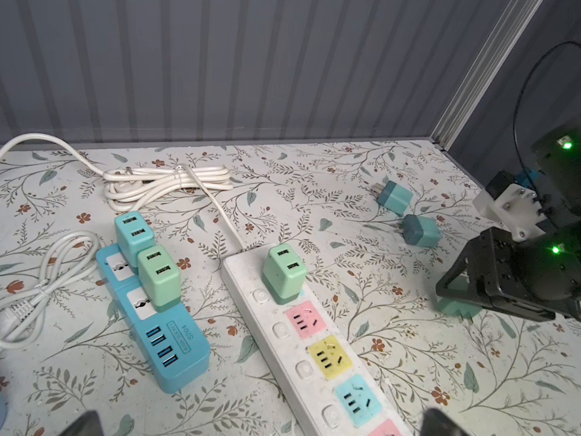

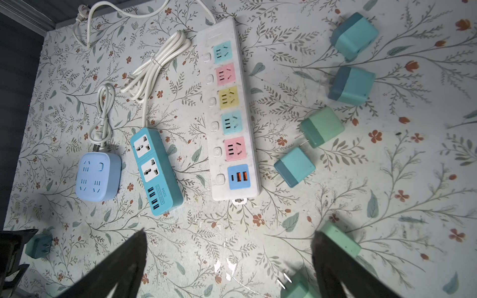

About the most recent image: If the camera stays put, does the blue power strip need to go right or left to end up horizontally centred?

right

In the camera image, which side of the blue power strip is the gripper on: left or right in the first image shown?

right

